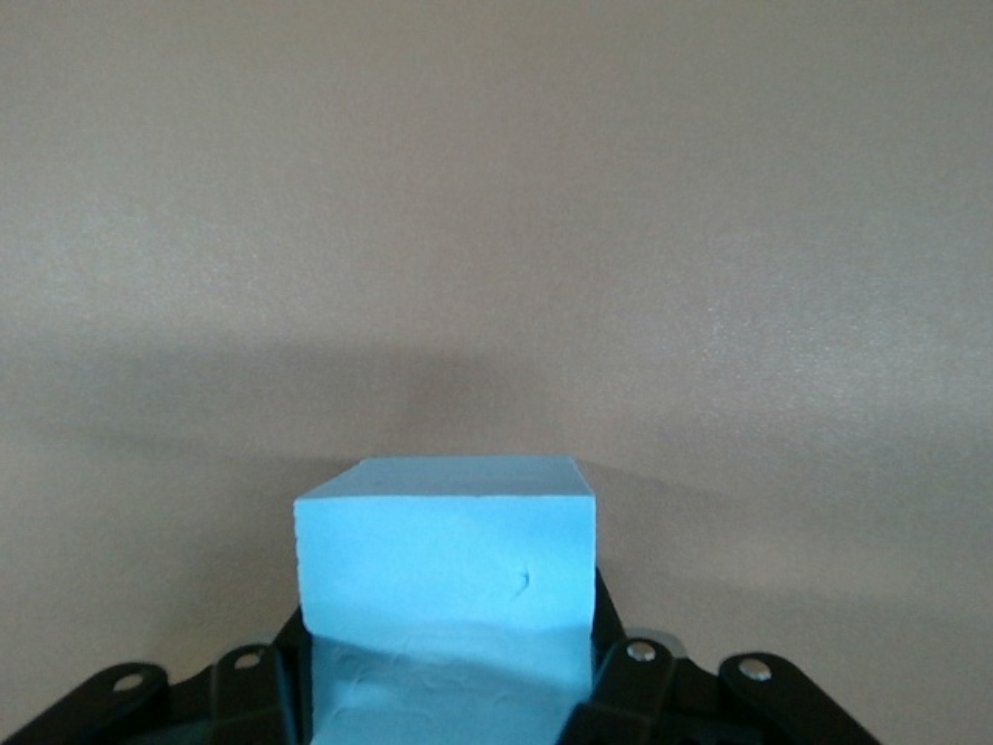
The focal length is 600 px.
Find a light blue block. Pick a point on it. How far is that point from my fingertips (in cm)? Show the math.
Where the fingertips would meet: at (460, 593), depth ≈ 16.4 cm
Light blue block: at (450, 567), depth ≈ 11.5 cm
Ahead = object depth - fingertip depth = 11.5 - 16.4 = -4.9 cm
Right of the fingertips ≈ 0.1 cm
Down from the fingertips ≈ -2.3 cm
Total distance = √(ahead² + right² + down²) = √((-4.9)² + 0.1² + (-2.3)²) = 5.4 cm
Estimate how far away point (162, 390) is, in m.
0.182
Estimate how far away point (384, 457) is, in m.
0.176
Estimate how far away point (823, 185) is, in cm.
17.1
